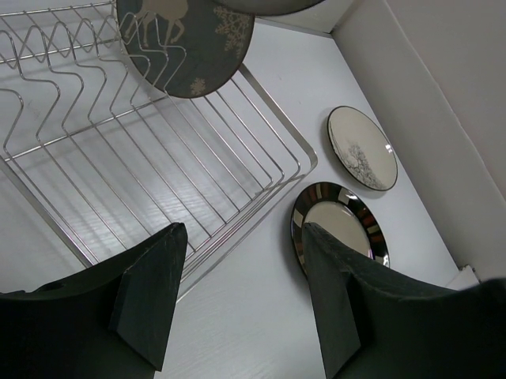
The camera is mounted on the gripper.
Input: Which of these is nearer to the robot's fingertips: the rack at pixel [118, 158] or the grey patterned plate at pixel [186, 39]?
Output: The rack is nearer.
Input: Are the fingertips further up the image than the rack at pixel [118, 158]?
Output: No.
